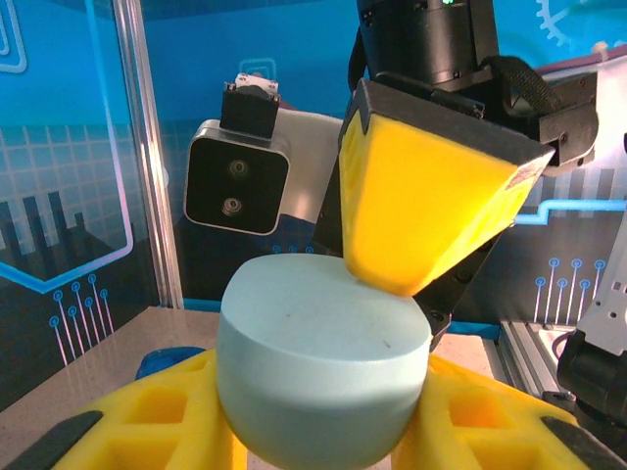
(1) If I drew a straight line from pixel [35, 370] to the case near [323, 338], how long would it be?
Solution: 73.2 centimeters.
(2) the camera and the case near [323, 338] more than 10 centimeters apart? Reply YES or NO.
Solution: NO.
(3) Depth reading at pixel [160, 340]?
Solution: 72.5 centimeters.
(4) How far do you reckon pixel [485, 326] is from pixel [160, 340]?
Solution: 63.2 centimeters.
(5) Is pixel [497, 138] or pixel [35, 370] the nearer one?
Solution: Pixel [497, 138].
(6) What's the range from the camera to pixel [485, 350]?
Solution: 68.0 centimeters.
